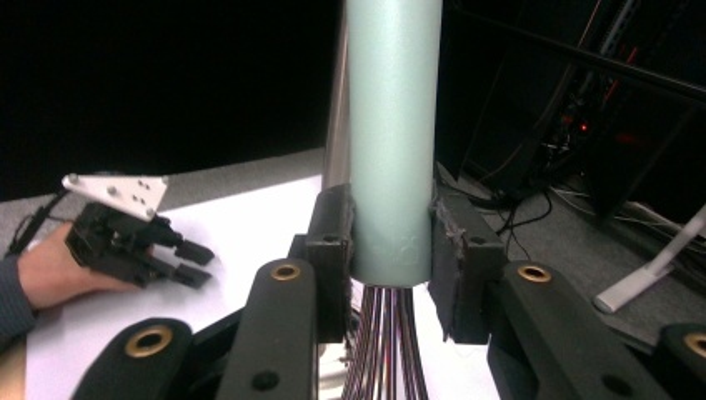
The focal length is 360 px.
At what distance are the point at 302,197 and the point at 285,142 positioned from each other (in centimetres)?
108.6

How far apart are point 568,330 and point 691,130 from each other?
209.9 centimetres

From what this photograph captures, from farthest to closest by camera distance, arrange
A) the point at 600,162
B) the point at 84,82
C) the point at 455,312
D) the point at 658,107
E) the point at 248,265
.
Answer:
1. the point at 600,162
2. the point at 658,107
3. the point at 84,82
4. the point at 248,265
5. the point at 455,312

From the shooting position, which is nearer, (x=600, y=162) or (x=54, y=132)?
(x=54, y=132)

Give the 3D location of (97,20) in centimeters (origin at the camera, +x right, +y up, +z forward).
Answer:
(-70.9, 49.7, 99.9)

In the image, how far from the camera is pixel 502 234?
155.5 centimetres

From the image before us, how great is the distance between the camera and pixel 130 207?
0.317 meters

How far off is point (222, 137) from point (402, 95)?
1464 mm

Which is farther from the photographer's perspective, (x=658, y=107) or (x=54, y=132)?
(x=658, y=107)

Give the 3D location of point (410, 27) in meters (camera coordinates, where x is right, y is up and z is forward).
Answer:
(0.014, 0.042, 0.087)

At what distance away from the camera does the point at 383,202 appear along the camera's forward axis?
0.093 metres

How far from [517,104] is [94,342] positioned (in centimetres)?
150.5

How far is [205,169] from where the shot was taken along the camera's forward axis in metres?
1.491

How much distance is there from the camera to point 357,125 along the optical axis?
95mm

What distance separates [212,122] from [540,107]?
123.9 centimetres

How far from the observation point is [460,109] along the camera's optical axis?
4.851 ft

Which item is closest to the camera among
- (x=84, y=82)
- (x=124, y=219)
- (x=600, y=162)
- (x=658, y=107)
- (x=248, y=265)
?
(x=124, y=219)

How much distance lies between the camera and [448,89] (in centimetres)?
148.7

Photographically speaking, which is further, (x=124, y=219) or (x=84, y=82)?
(x=84, y=82)

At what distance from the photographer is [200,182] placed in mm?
1475

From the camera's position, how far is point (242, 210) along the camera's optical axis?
537 millimetres

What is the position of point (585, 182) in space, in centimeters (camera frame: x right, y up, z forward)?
(120.7, 8.8, 186.4)

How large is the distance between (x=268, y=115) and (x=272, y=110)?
0.025 metres
